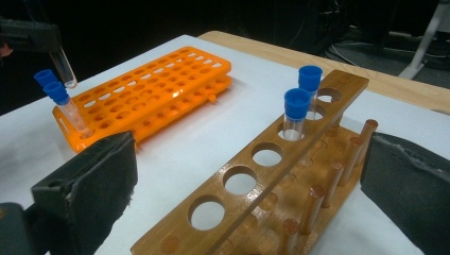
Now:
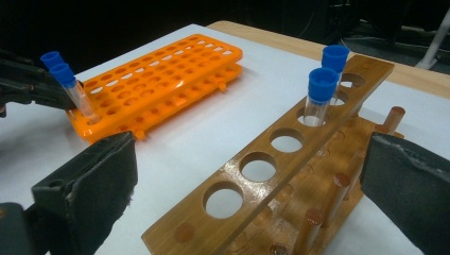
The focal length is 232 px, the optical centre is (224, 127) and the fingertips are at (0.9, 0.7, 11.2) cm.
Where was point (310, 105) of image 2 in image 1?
[288, 121]
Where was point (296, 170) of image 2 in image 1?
[275, 183]
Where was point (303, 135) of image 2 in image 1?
[282, 149]
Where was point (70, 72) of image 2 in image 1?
[63, 90]
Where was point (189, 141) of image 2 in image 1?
[180, 153]
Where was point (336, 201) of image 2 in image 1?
[314, 210]
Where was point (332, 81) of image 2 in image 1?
[306, 100]
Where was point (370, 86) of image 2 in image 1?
[346, 101]
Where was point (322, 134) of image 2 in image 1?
[299, 148]
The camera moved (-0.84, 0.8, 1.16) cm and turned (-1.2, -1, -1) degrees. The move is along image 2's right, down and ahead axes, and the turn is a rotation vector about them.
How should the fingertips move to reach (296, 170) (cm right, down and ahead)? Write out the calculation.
Same point in image 1: (275, 183)
Lens distortion: small
Corrected for the turn = (275, 183) rotated by (1.2, 1, 1) degrees = (278, 179)
Shift in x = 278 − 296 = -18 px
Pixels from centre = 278 − 224 = 54 px
Depth = (focal length × move right − pixels from centre × move ahead) / shift = (232 × (-0.84) − 54 × 1.16) / (-18) = (-194.88 − 62.64) / (-18) = -257.52 / (-18) = 14.3 cm
Right of the camera = (x − centre x) × depth / focal length = (296 − 224) × 14.3 / 232 = 4.4 cm
Down from the camera = (y − centre y) × depth / focal length = (170 − 127) × 14.3 / 232 = 2.7 cm
Offset = (right, down, depth) − fingertips = (4.4, 2.7, 14.3) − (0.9, 0.7, 11.2) = (3.5, 2.0, 3.1) cm
Between the fingers? no
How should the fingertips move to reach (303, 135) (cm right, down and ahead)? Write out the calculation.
Same point in image 1: (282, 149)
Lens distortion: small
Corrected for the turn = (282, 149) rotated by (1.2, 1, 1) degrees = (286, 145)
Shift in x = 286 − 303 = -17 px
Pixels from centre = 286 − 224 = 62 px
Depth = (focal length × move right − pixels from centre × move ahead) / shift = (232 × (-0.84) − 62 × 1.16) / (-17) = (-194.88 − 71.92) / (-17) = -266.8 / (-17) = 15.7 cm
Right of the camera = (x − centre x) × depth / focal length = (303 − 224) × 15.7 / 232 = 5.3 cm
Down from the camera = (y − centre y) × depth / focal length = (135 − 127) × 15.7 / 232 = 0.5 cm
Offset = (right, down, depth) − fingertips = (5.3, 0.5, 15.7) − (0.9, 0.7, 11.2) = (4.4, -0.2, 4.5) cm
Between the fingers? no
